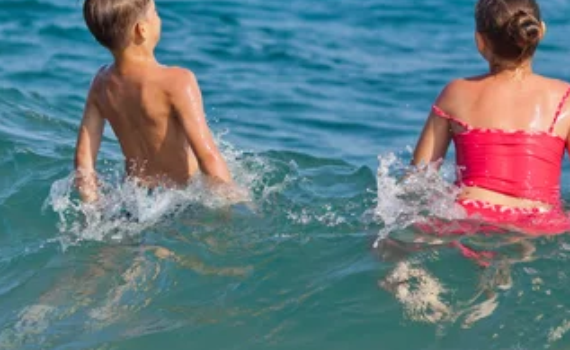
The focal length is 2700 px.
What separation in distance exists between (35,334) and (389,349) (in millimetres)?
1772

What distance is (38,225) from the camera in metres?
14.1

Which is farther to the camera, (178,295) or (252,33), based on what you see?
(252,33)

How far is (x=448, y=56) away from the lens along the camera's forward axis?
79.8 ft

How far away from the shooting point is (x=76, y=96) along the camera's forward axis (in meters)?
21.2

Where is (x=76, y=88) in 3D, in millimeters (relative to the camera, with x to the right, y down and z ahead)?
(-1667, -690, 21628)

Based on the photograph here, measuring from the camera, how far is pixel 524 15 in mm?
10982

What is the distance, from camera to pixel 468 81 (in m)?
11.6

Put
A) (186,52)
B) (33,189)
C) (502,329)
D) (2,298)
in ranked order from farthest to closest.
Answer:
(186,52), (33,189), (2,298), (502,329)

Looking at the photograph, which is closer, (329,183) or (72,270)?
(72,270)

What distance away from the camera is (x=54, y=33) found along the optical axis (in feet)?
83.1

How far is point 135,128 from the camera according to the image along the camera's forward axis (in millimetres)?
12742

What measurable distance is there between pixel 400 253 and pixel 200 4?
1630cm

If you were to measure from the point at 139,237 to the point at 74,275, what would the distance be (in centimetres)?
49

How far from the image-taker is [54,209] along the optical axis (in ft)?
45.3

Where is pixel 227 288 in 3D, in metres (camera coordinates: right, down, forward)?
(-0.25, 0.49, 11.77)

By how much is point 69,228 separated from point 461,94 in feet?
9.26

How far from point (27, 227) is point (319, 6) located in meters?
13.8

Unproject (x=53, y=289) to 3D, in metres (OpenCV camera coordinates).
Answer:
(-1.05, 0.52, 12.27)

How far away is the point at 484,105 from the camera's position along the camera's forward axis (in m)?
11.4

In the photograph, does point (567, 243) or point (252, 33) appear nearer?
point (567, 243)

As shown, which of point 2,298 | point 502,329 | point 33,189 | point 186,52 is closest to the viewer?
point 502,329

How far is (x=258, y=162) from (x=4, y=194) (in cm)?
173
